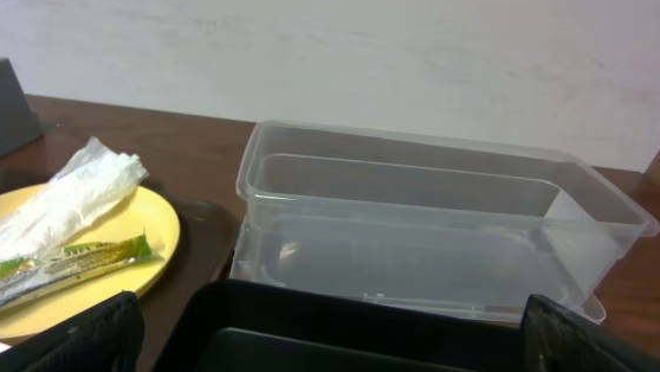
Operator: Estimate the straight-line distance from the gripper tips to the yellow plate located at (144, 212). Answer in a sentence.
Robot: Measured at the fingertips, my distance to the yellow plate is 0.319 metres.
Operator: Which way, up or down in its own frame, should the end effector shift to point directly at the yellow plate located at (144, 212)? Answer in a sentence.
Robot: In the end effector's frame, pointing straight at the yellow plate located at (144, 212) requires the gripper to move down.
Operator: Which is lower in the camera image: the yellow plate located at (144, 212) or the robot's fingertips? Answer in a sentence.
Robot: In the camera image, the robot's fingertips appear lower than the yellow plate located at (144, 212).
